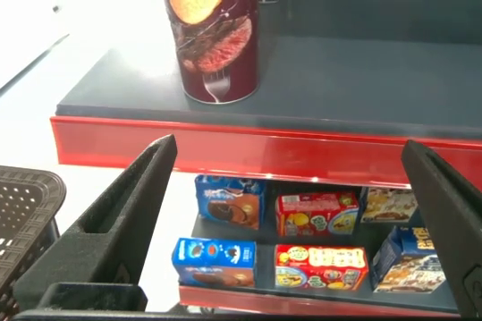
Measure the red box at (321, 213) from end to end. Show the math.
True size ≈ 15.8 cm
Opposite edges: (277, 215), (358, 212)
Size in pixels = √((358 − 277)² + (215 − 212)²) = 81 px
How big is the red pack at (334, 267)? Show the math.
True size ≈ 15.5 cm
Opposite edges: (276, 265), (368, 269)
Size in pixels = √((368 − 276)² + (269 − 265)²) = 92 px
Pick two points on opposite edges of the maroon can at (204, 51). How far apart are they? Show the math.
True size ≈ 6.1 cm
Opposite edges: (176, 52), (256, 50)
Size in pixels = √((256 − 176)² + (52 − 50)²) = 80 px
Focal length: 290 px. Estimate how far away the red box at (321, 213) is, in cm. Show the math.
Distance from the camera = focal length × true size / size in pixels = 290 × 15.8 / 81 = 56.6 cm
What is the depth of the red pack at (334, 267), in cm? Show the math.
Distance from the camera = focal length × true size / size in pixels = 290 × 15.5 / 92 = 48.9 cm
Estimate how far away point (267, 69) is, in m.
0.275
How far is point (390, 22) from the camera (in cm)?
33.7
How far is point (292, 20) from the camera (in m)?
0.341
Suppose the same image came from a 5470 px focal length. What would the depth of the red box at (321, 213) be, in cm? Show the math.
Distance from the camera = focal length × true size / size in pixels = 5470 × 15.8 / 81 = 1067.0 cm
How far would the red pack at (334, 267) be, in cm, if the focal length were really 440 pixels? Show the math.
Distance from the camera = focal length × true size / size in pixels = 440 × 15.5 / 92 = 74.1 cm
